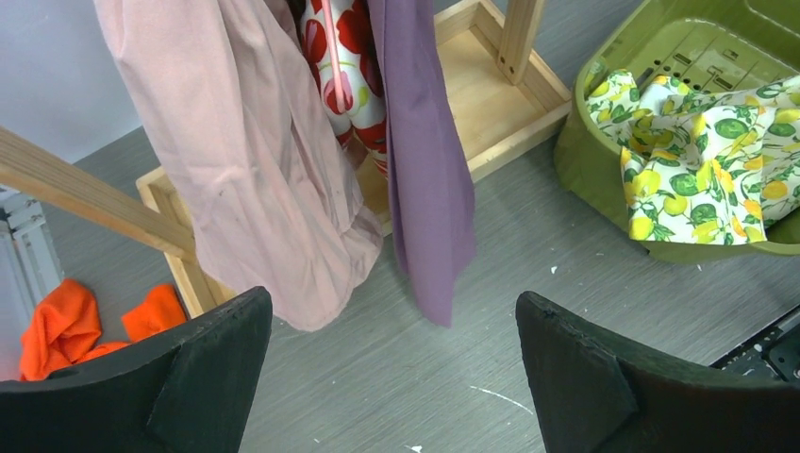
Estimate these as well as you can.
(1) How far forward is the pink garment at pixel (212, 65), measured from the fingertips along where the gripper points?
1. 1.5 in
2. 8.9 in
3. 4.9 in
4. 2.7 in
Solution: 3. 4.9 in
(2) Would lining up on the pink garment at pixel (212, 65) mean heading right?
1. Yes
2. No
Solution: 2. No
